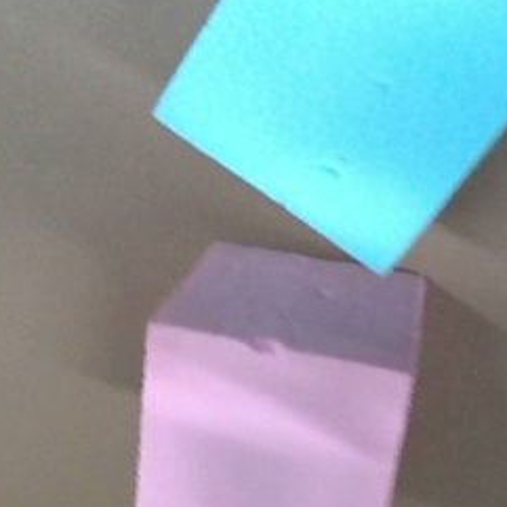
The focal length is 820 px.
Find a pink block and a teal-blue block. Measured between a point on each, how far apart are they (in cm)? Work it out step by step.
Pink block: pixel (282, 356), depth ≈ 18.5 cm
Teal-blue block: pixel (356, 68), depth ≈ 15.7 cm
Gap in the image plane ≈ 6.1 cm
Depth gap = 18.5 - 15.7 = 2.8 cm
Straight-line distance = sqrt(gap in the image plane^2 + depth gap^2) = sqrt(6.1^2 + 2.8^2) = 6.7 cm
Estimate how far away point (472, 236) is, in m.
0.226
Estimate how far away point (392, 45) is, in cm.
15.4
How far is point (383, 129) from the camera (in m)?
0.160
